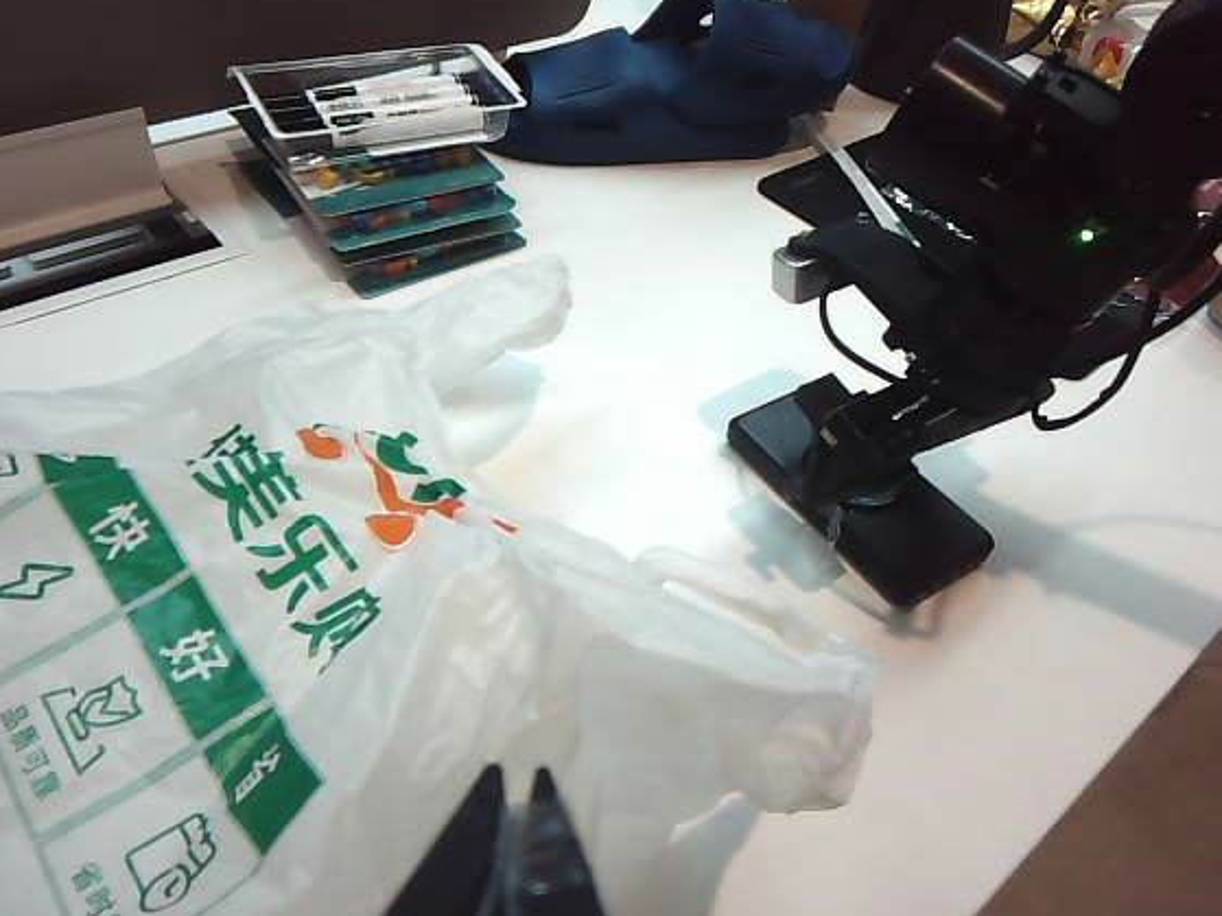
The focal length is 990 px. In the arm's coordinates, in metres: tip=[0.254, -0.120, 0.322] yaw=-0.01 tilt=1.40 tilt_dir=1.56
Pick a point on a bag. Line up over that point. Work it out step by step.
Bag: pixel (226, 632)
Spot straight below the gripper: below the picture
Error right in the picture ~ -0.099 m
Error up in the picture ~ 0.133 m
Picture right, in the arm's axes = (cos(yaw), sin(yaw)) = (cos(-0.01), sin(-0.01)) = (1.000, -0.010)
Picture up, in the arm's axes = (-sin(yaw), cos(yaw)) = (0.010, 1.000)
Move = error right * picture right + error up * picture up = -0.099 * (1.000, -0.010) + 0.133 * (0.010, 1.000) = (-0.098, 0.134) m
Goal = tip + move = (0.254, -0.120) + (-0.098, 0.134) = (0.156, 0.014) m
Length of the move = sqrt((-0.098)**2 + 0.134**2) = 0.166 m
Lined up to begin with (within 0.02 m)? 0.166 >= 0.02, so no
